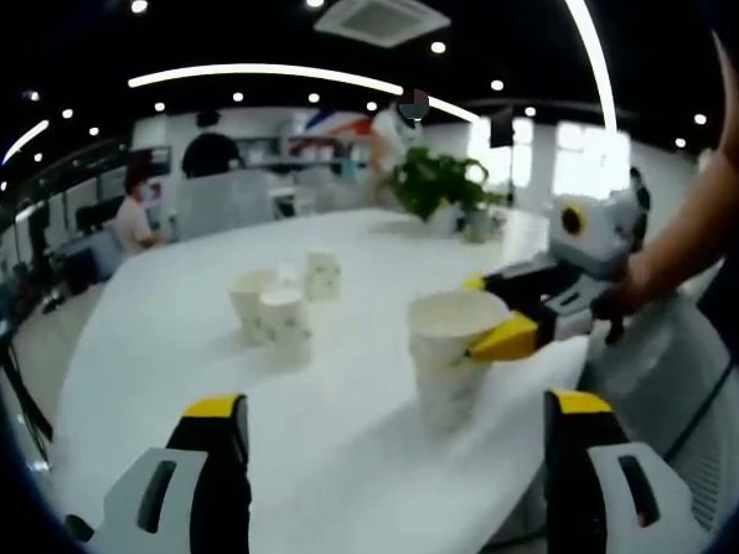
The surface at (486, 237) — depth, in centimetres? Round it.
About 80 centimetres
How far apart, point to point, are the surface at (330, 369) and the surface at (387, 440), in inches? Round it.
About 4 inches
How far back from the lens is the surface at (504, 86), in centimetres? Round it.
About 346 centimetres
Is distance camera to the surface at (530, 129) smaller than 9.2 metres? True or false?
True
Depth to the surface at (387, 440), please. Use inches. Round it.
About 8 inches
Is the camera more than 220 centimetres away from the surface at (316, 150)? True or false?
True
